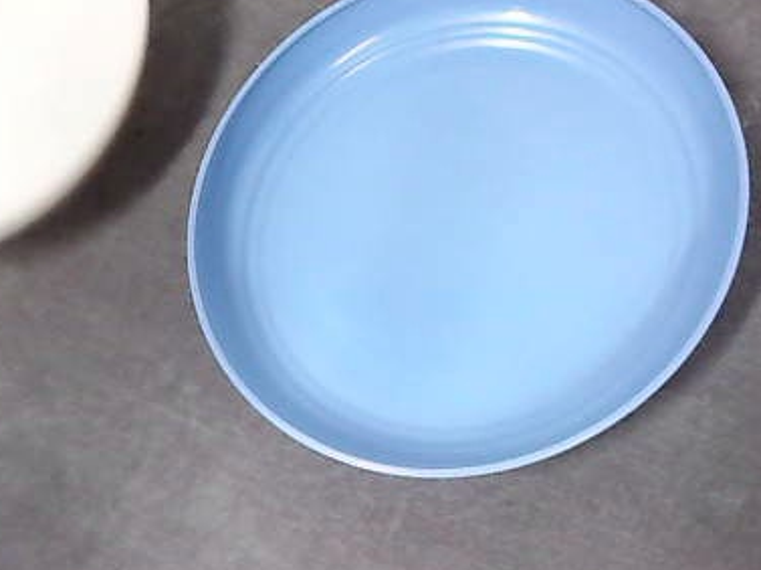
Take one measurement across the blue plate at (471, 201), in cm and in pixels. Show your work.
Physical size: about 20.0 cm
Opposite edges: (213, 345), (724, 89)
Apparent size = sqrt((724 - 213)^2 + (345 - 89)^2) = 572 px
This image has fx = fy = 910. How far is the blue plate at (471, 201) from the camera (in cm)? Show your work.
Distance from the camera = focal length * physical size / apparent size = 910 * 20.0 / 572 = 31.8 cm
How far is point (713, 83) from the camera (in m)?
0.309
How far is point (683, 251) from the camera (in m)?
0.314
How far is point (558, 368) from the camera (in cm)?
31.9
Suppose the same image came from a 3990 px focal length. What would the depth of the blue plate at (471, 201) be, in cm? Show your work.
Distance from the camera = focal length * physical size / apparent size = 3990 * 20.0 / 572 = 139.5 cm
